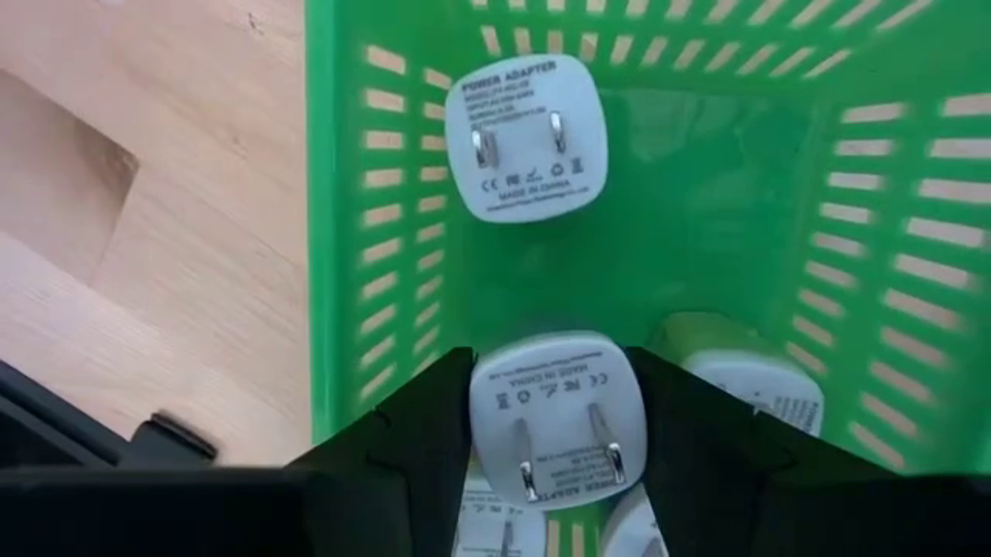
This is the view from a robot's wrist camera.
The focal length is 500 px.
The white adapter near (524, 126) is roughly three centimetres across.
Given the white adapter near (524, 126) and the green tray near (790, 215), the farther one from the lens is the green tray.
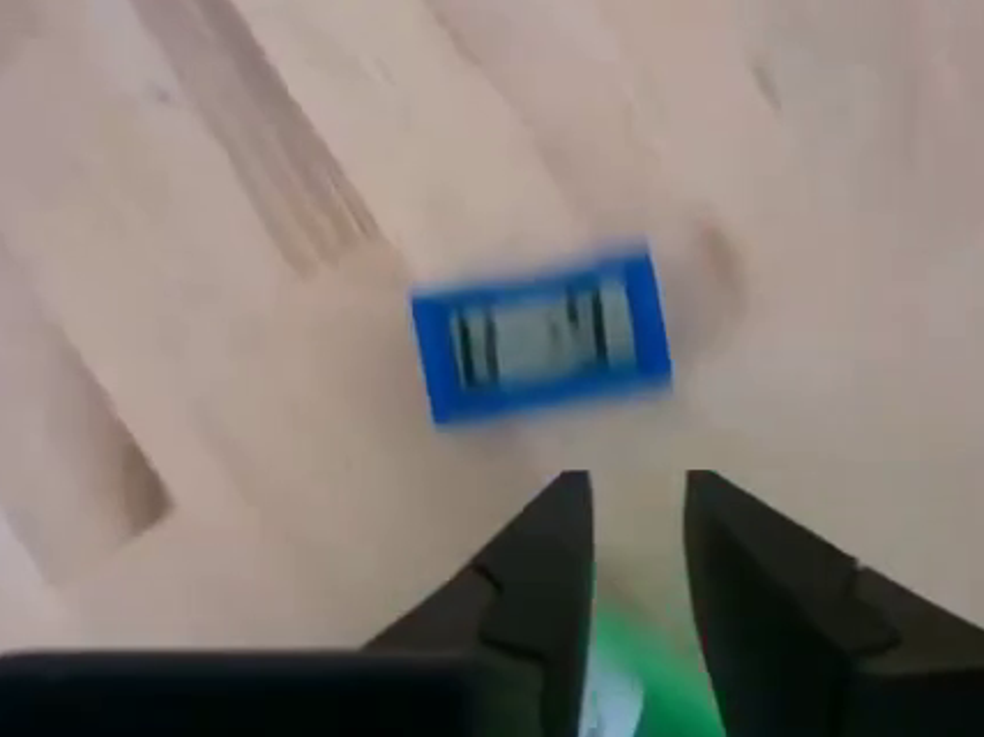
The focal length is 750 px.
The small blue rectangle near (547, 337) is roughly three centimetres across.
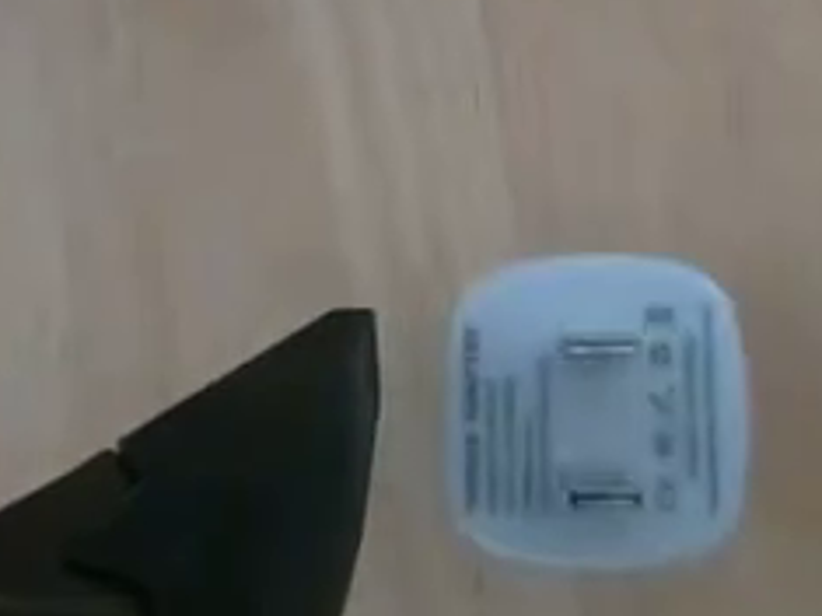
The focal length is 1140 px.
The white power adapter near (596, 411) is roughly three centimetres across.
